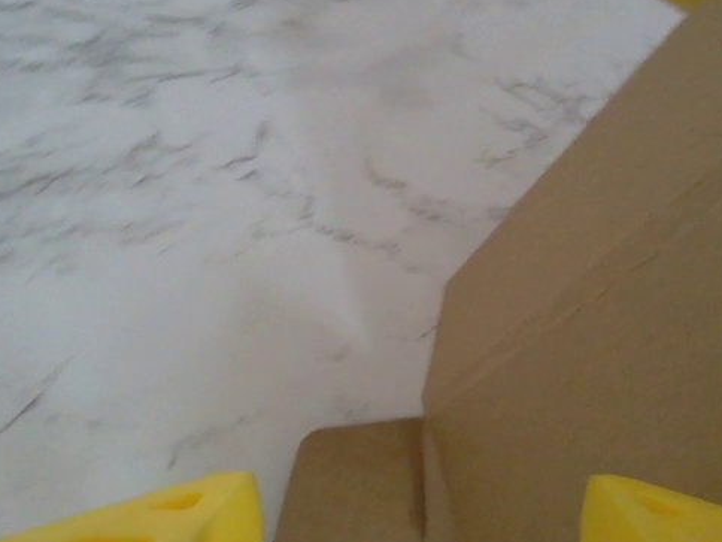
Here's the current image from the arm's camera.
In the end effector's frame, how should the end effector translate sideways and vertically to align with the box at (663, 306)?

Move the gripper 4.3 centimeters right and 2.3 centimeters up.

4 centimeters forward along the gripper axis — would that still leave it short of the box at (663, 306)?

No.

